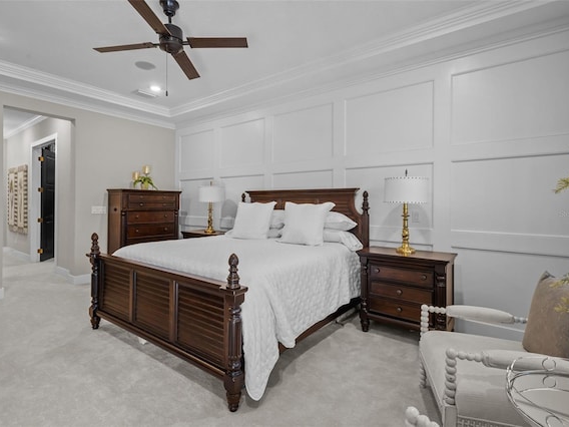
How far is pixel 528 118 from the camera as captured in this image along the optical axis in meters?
2.79

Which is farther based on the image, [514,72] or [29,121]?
[29,121]

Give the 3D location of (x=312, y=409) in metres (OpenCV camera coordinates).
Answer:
(0.16, 1.15, 1.89)

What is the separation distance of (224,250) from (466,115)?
2572mm

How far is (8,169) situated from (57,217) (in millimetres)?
3528

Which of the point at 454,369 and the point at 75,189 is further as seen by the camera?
the point at 75,189

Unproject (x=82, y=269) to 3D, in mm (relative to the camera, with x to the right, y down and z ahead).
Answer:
(-3062, 842, 4739)

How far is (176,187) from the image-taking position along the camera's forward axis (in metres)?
5.93

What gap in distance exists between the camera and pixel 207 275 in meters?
2.21

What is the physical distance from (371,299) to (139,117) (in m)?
4.69

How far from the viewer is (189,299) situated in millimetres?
2189

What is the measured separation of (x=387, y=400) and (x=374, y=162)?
93.9 inches

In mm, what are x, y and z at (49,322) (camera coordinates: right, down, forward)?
(-2370, 1095, 3142)

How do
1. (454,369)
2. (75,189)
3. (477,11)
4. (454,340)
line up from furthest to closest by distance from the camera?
(75,189), (477,11), (454,340), (454,369)

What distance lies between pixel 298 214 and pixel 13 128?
7.15 meters

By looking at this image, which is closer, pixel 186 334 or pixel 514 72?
pixel 186 334

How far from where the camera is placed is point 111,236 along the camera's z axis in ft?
15.7

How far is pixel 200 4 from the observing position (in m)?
2.61

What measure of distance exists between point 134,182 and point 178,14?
3.04m

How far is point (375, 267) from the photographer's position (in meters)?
3.05

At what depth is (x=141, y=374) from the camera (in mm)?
2220

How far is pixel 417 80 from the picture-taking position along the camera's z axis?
332cm

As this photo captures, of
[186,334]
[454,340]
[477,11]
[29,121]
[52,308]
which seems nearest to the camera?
[454,340]
